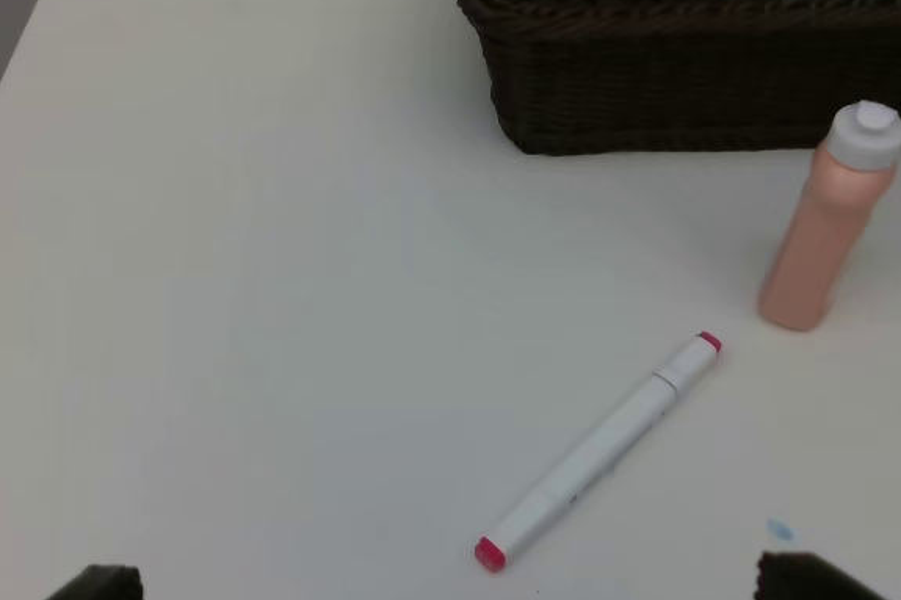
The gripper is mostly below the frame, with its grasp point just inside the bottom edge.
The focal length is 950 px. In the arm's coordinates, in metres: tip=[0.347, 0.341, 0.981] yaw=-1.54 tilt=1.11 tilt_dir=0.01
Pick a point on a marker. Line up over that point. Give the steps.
Marker: at (597, 451)
Spot straight below the gripper: below the image
Gap right in the image ≈ 0.074 m
Gap up in the image ≈ 0.161 m
Image right, in the arm's axes = (cos(yaw), sin(yaw)) = (cos(-1.54), sin(-1.54)) = (0.031, -1.000)
Image up, in the arm's axes = (-sin(yaw), cos(yaw)) = (1.000, 0.031)
Move = gap right × image right + gap up × image up = 0.074 × (0.031, -1.000) + 0.161 × (1.000, 0.031) = (0.163, -0.069) m
Target = tip + move = (0.347, 0.341) + (0.163, -0.069) = (0.510, 0.272) m
Length of the move = √(0.163² + (-0.069)²) = 0.177 m
Lined up already (within 0.02 m)? 0.177 ≥ 0.02, so no
